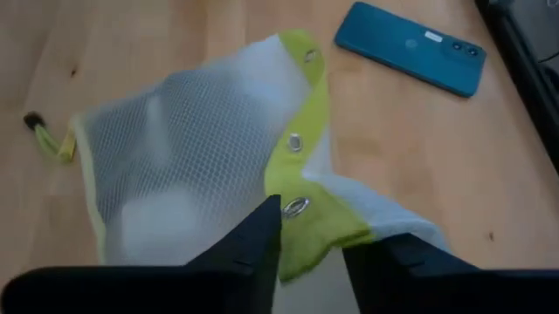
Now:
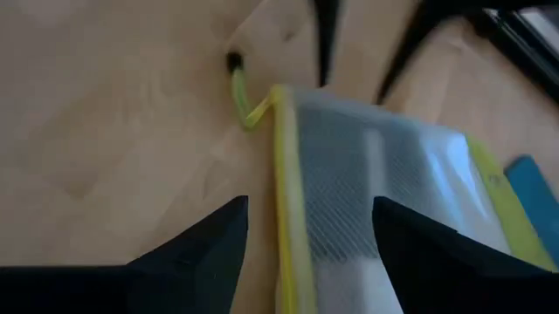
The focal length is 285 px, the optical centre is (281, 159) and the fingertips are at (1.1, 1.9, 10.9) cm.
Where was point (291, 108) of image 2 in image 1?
[81, 128]
